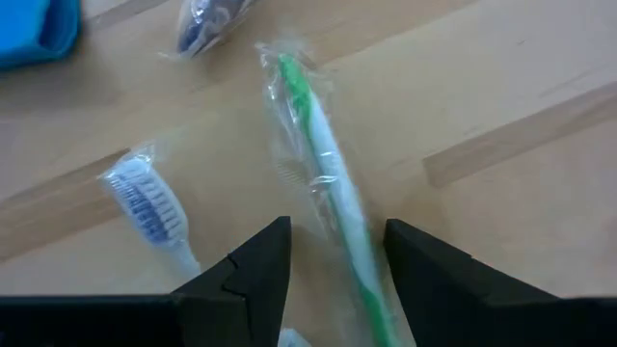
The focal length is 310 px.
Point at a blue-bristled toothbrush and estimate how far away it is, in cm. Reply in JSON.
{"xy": [146, 197], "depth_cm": 9.1}
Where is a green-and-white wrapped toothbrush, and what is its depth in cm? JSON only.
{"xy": [323, 155], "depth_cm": 10.4}
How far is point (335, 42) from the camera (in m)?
0.11
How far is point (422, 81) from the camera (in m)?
0.11
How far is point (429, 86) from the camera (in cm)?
10.6
